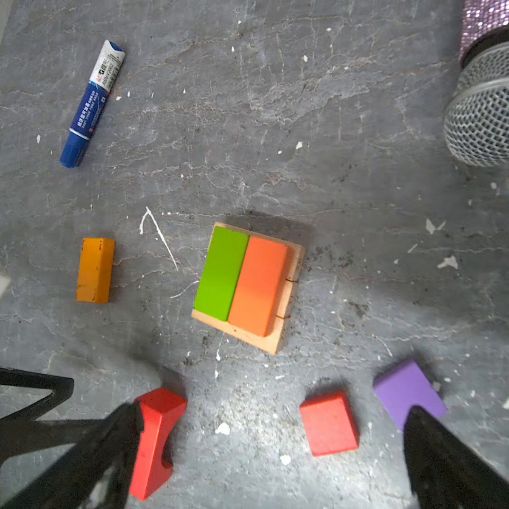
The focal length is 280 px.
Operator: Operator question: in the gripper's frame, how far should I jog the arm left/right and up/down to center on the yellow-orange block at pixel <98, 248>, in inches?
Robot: 6.4 inches left, 1.1 inches down
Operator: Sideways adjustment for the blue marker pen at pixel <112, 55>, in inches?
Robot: 6.3 inches left
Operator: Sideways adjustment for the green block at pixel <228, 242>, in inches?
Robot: 1.2 inches left
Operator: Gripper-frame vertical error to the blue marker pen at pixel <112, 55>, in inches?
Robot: 5.0 inches up
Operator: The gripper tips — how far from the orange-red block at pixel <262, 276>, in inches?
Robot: 4.2 inches
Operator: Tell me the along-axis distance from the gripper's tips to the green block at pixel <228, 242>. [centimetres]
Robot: 12.6 centimetres
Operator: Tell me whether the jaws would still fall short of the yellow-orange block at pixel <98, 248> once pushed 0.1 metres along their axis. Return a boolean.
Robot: true
